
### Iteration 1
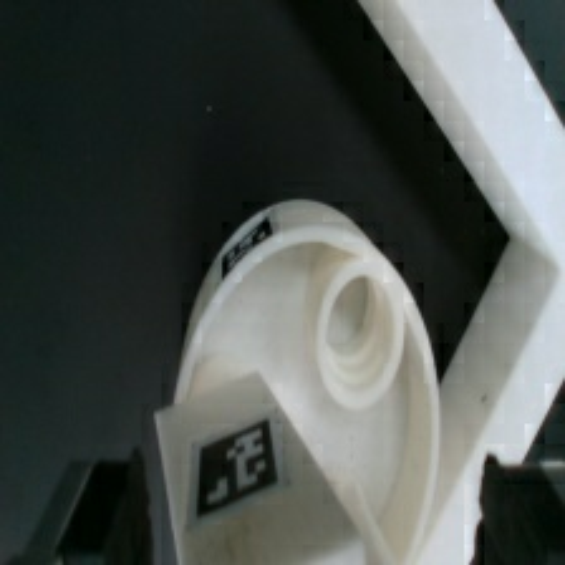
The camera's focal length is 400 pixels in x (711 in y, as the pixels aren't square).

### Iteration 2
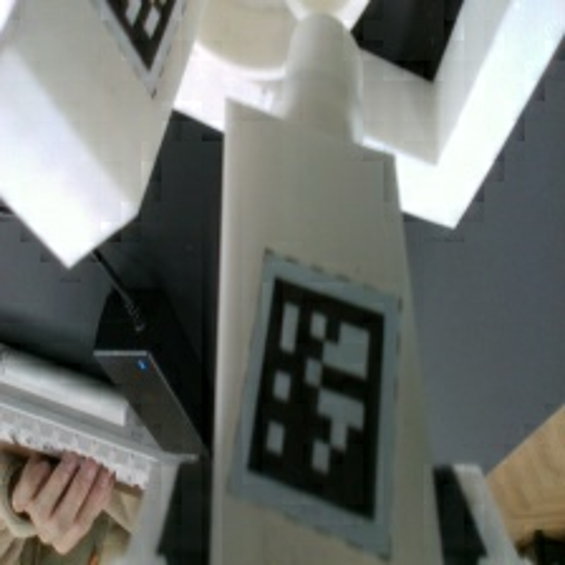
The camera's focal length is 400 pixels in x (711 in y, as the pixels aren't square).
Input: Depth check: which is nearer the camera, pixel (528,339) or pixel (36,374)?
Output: pixel (528,339)
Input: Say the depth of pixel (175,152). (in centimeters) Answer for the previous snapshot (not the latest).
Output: 15.2
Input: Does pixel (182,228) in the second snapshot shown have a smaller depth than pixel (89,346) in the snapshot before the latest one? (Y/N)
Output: N
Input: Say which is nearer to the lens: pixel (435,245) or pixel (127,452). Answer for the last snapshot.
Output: pixel (435,245)
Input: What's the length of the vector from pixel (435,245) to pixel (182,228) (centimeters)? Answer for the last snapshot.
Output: 16.2
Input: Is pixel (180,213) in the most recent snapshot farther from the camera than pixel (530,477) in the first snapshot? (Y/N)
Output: Y
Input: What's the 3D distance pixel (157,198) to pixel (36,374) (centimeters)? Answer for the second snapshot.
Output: 23.6
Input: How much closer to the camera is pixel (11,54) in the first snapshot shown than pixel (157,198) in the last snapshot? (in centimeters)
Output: 11.6
